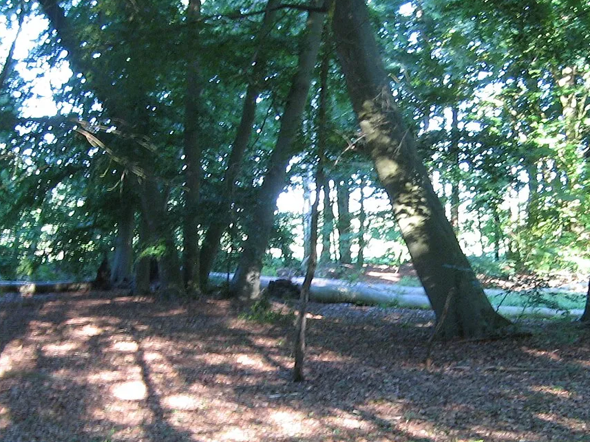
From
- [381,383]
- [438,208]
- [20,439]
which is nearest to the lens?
[20,439]

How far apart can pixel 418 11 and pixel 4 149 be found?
16.1m

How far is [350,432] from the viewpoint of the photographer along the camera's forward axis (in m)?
7.77

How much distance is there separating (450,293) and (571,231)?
2.41 m

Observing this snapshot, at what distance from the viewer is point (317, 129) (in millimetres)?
9153

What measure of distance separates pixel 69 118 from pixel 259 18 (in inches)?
146

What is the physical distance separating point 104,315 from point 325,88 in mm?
5840

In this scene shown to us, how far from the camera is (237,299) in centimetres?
1505

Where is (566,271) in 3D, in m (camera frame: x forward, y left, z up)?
(19.30, -5.58, -1.03)

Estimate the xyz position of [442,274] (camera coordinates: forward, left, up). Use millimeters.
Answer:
(11581, -1791, -649)

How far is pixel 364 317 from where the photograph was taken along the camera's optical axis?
14611 mm

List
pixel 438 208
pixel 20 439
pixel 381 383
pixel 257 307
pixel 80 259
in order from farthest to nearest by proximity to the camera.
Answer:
pixel 80 259
pixel 257 307
pixel 438 208
pixel 381 383
pixel 20 439

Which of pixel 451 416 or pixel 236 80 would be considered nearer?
pixel 451 416

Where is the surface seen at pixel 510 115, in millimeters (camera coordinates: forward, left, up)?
(19072, -4283, 2086)

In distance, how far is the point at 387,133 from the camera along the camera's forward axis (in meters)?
11.5

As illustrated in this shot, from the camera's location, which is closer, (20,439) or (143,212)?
(20,439)

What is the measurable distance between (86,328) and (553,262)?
19.9ft

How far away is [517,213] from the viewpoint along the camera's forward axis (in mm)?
14027

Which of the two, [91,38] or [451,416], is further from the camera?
[91,38]

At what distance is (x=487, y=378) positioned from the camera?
31.7ft

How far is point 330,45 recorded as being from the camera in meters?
9.42

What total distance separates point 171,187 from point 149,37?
4261 mm

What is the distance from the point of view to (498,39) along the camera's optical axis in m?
15.2
